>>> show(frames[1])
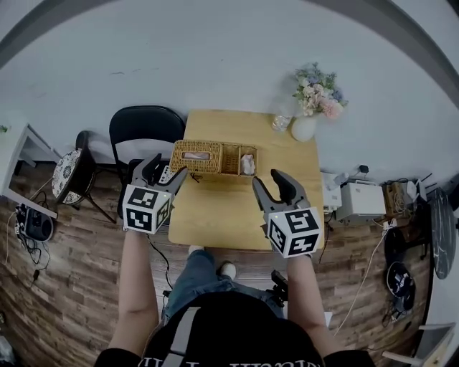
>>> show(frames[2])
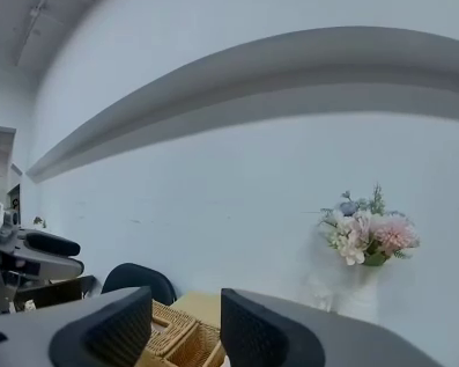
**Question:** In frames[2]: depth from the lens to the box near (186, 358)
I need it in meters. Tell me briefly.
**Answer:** Depth: 0.243 m.

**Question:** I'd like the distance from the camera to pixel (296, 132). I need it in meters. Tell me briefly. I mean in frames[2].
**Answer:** 0.517 m from the camera.

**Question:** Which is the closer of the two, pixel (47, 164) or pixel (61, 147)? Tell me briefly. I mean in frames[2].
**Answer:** Pixel (61, 147) is closer.

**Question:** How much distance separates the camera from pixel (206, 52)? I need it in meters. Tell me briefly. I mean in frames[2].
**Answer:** 0.459 m or so.

